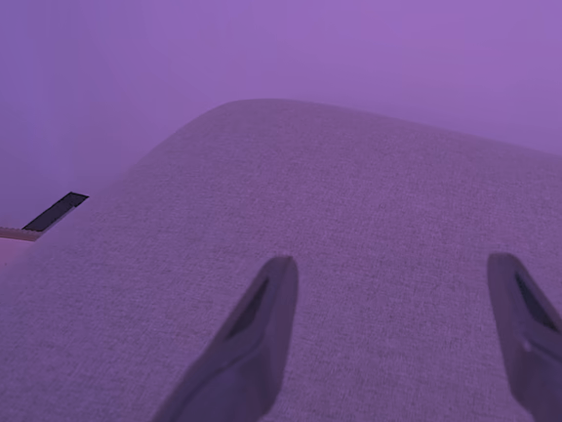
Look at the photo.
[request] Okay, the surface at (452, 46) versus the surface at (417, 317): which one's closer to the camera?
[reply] surface at (417, 317)
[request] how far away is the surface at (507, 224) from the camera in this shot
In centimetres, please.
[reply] 30.8
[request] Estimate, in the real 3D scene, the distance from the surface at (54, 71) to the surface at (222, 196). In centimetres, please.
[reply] 51.5
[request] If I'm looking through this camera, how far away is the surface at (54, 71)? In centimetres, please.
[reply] 75.8
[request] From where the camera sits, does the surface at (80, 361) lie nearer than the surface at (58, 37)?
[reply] yep
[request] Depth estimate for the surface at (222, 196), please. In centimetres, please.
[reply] 36.8
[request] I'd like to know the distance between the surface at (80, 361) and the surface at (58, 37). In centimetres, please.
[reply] 58.0
